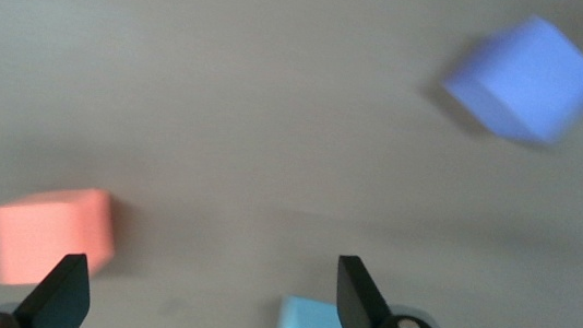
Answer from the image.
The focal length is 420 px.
If y increases upward from the bottom of the image, is the y of the pink block at (37, 229) minus the y of the light blue block at (521, 84) negative or positive? Return JSON.
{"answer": "negative"}
On the horizontal interval spanning the centers of the light blue block at (521, 84) and the pink block at (37, 229), which end, left or right, is the pink block at (37, 229) at? Return JSON.
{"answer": "left"}
From the camera's view, which of the two is not the rightmost: the light blue block at (521, 84) or the pink block at (37, 229)? Return JSON.
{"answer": "the pink block"}
